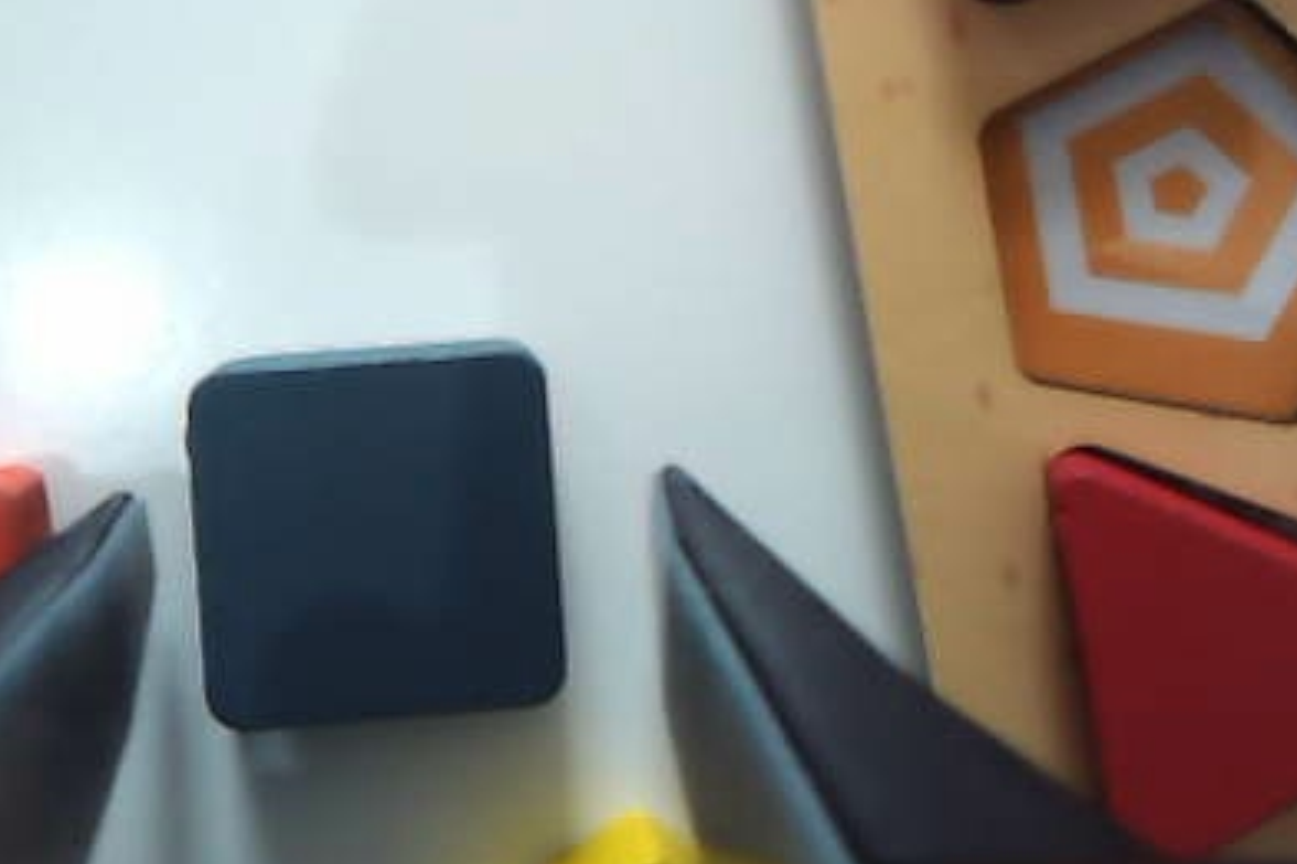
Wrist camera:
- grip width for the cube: 3.2 cm
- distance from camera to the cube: 13.4 cm
